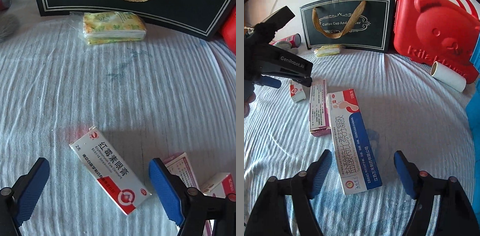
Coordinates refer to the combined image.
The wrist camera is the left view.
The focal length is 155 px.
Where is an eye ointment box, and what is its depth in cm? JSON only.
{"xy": [110, 170], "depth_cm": 11.3}
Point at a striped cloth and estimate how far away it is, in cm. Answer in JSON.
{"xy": [2, 109], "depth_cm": 14.4}
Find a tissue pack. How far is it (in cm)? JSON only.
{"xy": [114, 28], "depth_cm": 15.7}
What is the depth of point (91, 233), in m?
0.110
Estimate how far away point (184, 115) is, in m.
0.148
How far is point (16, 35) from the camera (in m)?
0.181
